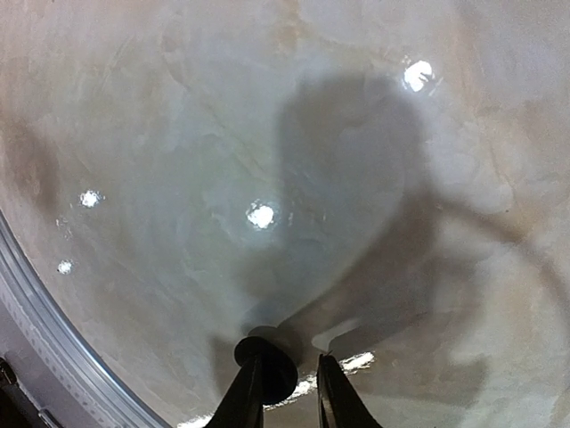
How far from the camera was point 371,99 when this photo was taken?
70mm

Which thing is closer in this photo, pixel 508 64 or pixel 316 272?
pixel 508 64

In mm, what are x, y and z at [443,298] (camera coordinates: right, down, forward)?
(46, 25, 78)

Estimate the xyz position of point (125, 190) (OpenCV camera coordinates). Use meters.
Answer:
(-0.060, -0.008, 0.103)

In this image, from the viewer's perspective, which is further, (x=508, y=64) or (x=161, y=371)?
(x=161, y=371)

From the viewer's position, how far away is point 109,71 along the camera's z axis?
91 millimetres

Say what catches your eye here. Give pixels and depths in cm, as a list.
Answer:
- black earbud [267,361]: 9.7 cm

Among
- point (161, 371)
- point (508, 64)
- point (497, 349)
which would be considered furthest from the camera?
point (161, 371)

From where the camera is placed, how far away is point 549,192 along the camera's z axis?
0.060 metres

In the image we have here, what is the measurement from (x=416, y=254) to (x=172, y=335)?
0.104m

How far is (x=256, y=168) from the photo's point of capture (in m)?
0.085

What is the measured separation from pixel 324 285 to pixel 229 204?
0.123 ft

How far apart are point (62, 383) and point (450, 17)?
37.7cm

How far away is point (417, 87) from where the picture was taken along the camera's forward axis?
0.065 metres

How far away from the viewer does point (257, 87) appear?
0.254 ft

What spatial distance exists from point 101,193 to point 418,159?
0.115m

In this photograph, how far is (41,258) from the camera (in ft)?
0.477

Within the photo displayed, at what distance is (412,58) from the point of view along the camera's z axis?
63 mm
